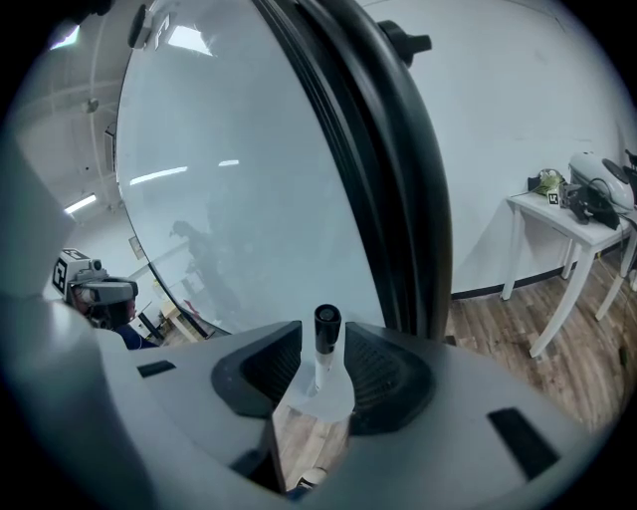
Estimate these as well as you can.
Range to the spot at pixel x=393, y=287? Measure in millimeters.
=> Close to 81 mm.
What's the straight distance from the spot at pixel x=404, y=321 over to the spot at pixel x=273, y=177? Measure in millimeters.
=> Looks like 127 mm.
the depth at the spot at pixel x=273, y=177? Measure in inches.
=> The camera is 3.3 in from the spot at pixel x=273, y=177.
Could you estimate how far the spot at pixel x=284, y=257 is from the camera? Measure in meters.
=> I'd say 0.112 m.
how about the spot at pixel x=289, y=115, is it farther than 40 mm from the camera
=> Yep.
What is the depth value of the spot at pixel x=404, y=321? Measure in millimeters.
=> Estimated at 90 mm.
